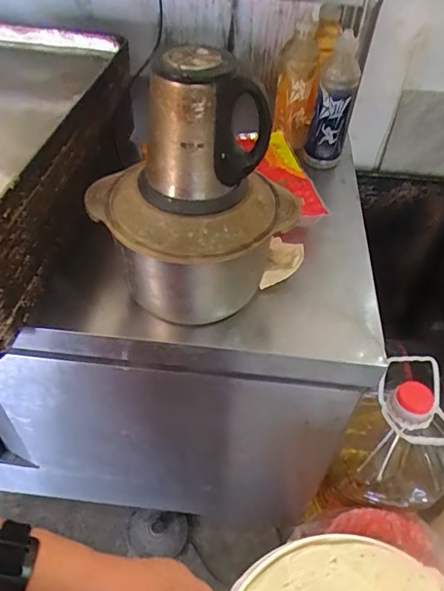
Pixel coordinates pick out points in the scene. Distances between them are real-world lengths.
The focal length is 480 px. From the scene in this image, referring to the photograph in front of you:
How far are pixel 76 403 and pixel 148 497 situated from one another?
0.39 metres

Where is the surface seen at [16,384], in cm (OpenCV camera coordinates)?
(-31.6, 13.6, 72.9)

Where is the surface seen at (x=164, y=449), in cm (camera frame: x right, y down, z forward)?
(-10.2, 27.2, 84.2)

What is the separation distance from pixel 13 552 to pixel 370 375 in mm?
455

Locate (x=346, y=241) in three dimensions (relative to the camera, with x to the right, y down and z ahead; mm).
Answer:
(201, -87, 767)

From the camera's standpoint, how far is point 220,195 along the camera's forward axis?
1.767ft

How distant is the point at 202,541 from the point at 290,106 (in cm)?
99.6

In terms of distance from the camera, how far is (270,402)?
2.392 feet

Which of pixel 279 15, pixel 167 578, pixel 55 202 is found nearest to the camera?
pixel 167 578

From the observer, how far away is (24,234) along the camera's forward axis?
55.4cm

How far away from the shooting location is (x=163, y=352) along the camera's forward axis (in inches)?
24.73

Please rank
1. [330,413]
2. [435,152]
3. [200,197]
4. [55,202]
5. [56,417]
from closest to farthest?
[200,197] < [55,202] < [330,413] < [56,417] < [435,152]

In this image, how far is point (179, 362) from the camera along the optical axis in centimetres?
64.6

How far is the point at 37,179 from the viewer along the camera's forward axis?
0.57 metres

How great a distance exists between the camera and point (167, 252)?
520 mm

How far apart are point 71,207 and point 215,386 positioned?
0.33 metres

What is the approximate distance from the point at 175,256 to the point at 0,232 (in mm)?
189

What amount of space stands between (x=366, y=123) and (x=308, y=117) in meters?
0.39

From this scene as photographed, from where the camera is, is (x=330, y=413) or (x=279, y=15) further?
(x=279, y=15)

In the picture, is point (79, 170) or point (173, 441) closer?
point (79, 170)

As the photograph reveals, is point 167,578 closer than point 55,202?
Yes

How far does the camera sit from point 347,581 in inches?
21.06

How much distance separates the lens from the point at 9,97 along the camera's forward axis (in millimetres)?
720
